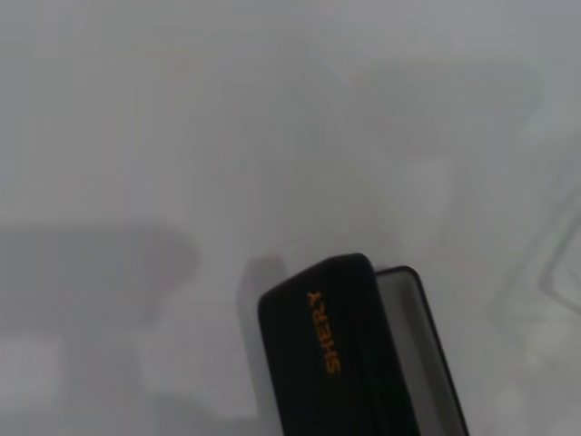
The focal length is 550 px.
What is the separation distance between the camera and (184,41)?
1.013ft

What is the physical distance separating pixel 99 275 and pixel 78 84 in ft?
0.345

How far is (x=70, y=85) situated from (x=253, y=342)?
0.165 meters

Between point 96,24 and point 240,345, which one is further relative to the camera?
point 96,24

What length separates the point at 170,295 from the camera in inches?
10.40

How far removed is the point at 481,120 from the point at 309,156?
0.328 feet

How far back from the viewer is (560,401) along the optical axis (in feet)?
0.872

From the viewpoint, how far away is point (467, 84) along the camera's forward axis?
31.6cm

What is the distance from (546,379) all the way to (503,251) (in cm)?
6.5

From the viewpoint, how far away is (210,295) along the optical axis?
26.6 centimetres

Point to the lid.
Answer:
(336, 354)

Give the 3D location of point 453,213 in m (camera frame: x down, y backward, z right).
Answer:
(-0.004, -0.291, 0.089)

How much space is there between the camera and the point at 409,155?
299mm

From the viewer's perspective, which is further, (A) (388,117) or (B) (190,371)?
(A) (388,117)

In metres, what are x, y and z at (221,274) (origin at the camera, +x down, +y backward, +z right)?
(0.026, -0.270, -0.030)

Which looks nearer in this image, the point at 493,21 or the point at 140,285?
the point at 140,285

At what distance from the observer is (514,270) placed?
284 mm

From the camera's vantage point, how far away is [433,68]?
31.8 cm
